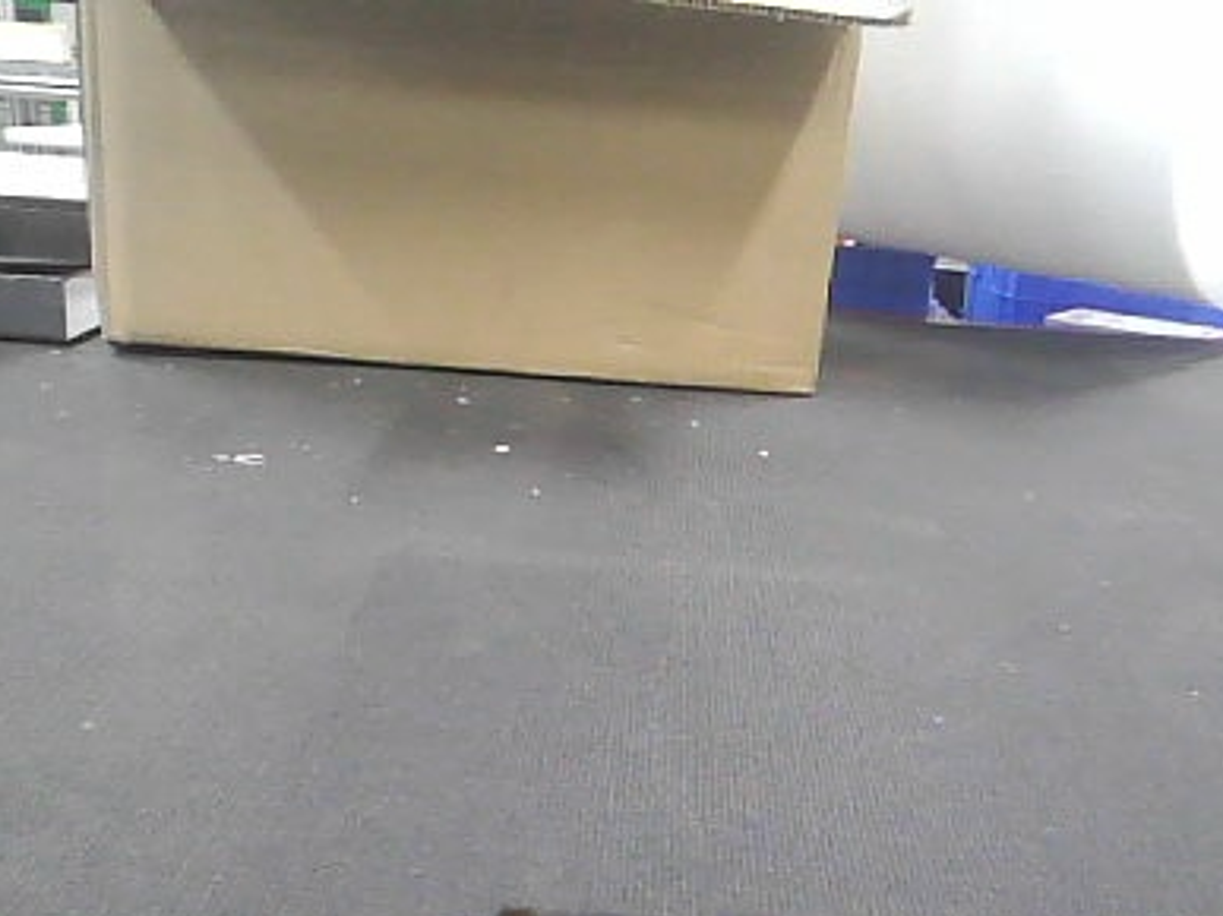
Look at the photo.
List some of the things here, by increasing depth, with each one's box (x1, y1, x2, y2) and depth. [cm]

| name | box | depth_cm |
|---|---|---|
| brown cardboard box | [82, 0, 860, 392] | 93.2 |
| blue plastic crate | [831, 243, 935, 319] | 132.3 |

